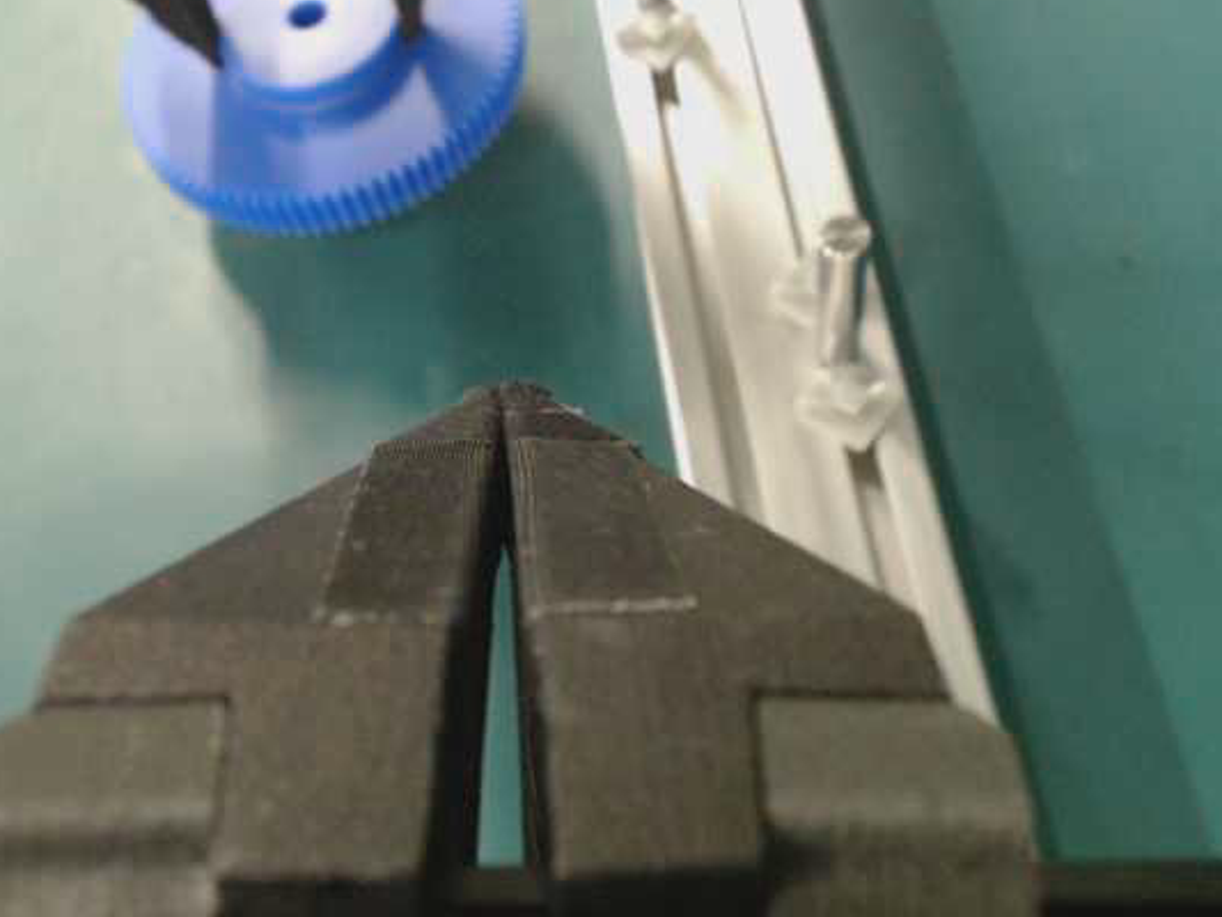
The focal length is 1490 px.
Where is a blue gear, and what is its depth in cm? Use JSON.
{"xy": [331, 124], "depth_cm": 40.1}
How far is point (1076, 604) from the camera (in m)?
0.369
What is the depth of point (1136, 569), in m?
0.370
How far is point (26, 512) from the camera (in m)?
0.431
